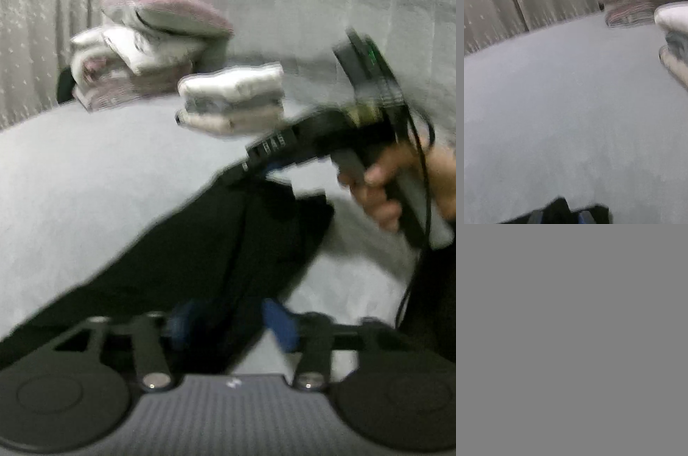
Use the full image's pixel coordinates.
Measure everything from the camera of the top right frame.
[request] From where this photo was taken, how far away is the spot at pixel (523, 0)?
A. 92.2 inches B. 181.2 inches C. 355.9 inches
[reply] A
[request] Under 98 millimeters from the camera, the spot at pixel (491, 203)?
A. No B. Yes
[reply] A
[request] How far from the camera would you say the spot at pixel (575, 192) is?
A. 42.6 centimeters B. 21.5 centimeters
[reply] B
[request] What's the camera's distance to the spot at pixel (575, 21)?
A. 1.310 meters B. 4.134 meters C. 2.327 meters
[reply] A
